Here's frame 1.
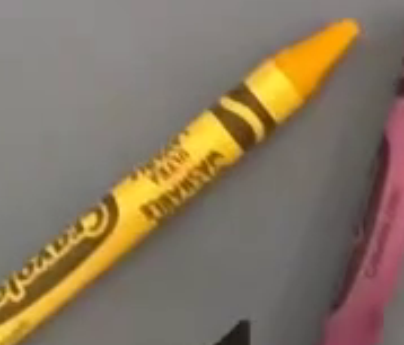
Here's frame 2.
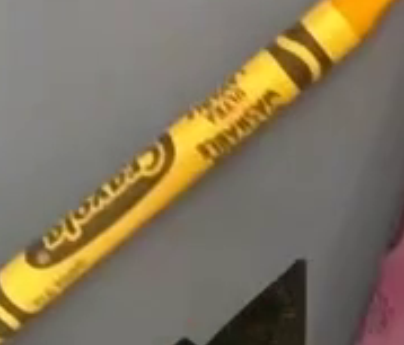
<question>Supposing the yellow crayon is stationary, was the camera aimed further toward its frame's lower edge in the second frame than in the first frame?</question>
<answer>yes</answer>
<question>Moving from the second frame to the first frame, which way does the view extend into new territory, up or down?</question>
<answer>up</answer>
